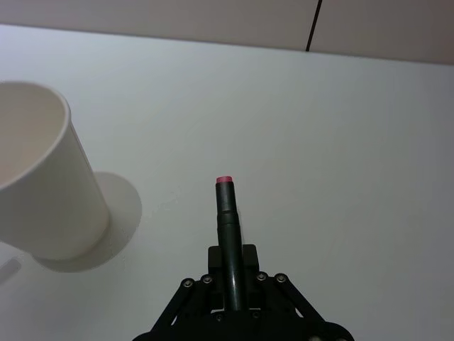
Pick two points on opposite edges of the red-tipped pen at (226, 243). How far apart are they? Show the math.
True size ≈ 1.4 cm
Edge pixels: (218, 244), (241, 242)
Size in the image = √((241 − 218)² + (244 − 242)²) = 23 px
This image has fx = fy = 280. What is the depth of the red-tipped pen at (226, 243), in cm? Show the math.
Depth = focal length × true size / size in the image = 280 × 1.4 / 23 = 17.0 cm
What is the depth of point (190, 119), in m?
0.31
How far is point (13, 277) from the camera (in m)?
0.22
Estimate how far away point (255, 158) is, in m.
0.28
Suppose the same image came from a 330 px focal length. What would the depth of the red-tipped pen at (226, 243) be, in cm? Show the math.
Depth = focal length × true size / size in the image = 330 × 1.4 / 23 = 20.1 cm
